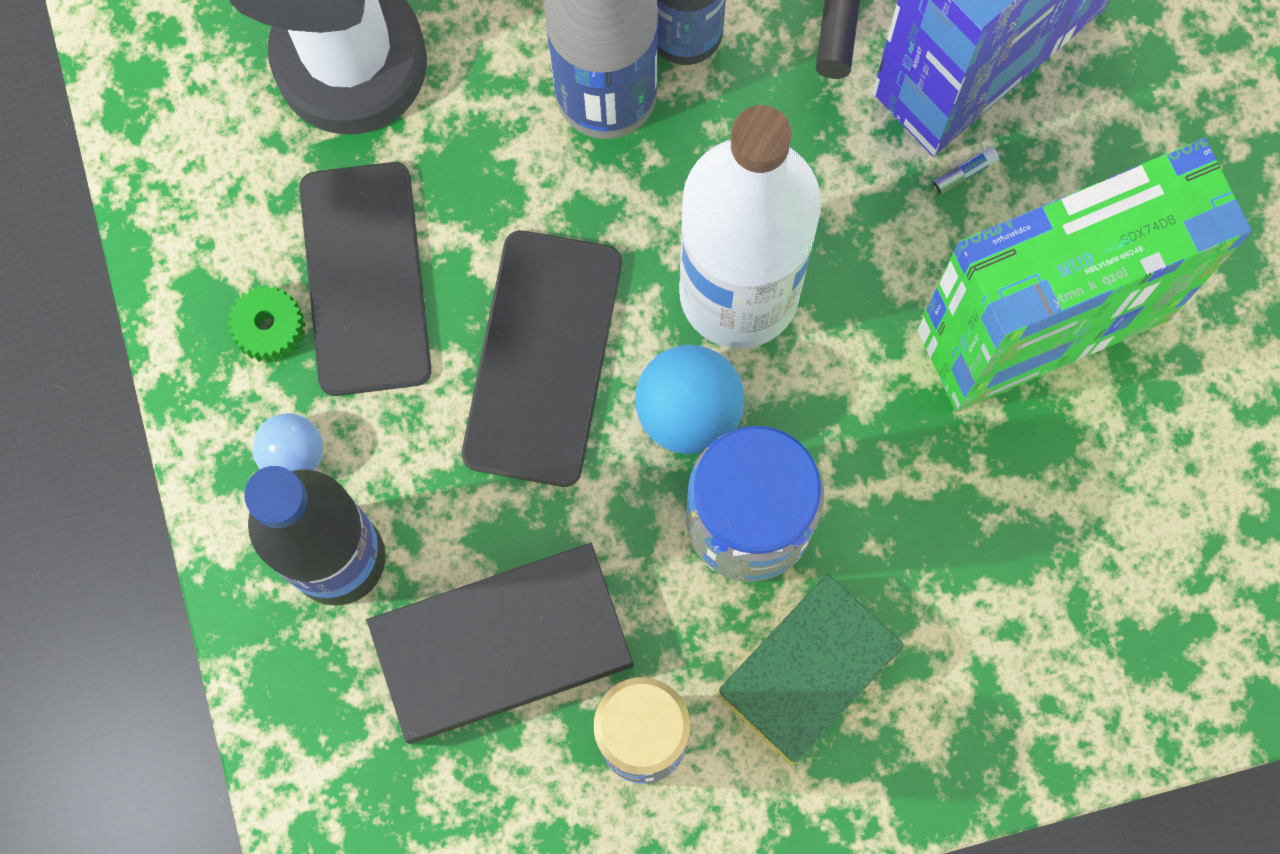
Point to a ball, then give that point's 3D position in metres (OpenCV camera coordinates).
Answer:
(689, 398), at (0.029, -0.017, 1.316)

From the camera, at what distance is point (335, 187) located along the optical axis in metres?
1.404

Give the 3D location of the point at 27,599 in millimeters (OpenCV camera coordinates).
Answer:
(-624, 176, 2255)

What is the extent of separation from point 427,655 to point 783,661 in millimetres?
213

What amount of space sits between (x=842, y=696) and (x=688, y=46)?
16.44 inches

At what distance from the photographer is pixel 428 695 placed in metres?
1.322

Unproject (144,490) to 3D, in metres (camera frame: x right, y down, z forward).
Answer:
(-0.510, 0.065, 2.276)

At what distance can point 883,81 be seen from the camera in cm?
138.8

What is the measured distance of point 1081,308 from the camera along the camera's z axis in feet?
3.947

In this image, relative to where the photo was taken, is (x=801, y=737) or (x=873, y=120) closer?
(x=801, y=737)

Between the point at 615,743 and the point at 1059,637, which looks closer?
the point at 615,743

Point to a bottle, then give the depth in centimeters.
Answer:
(313,534), 119.3 centimeters

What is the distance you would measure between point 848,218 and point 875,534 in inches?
8.00

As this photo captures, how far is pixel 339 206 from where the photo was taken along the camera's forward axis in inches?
55.17

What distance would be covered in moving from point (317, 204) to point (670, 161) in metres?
0.226

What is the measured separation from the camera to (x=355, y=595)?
1341 millimetres

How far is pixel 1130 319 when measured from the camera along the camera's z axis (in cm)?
131.6

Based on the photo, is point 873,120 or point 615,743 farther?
point 873,120

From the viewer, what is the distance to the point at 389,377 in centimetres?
137.9
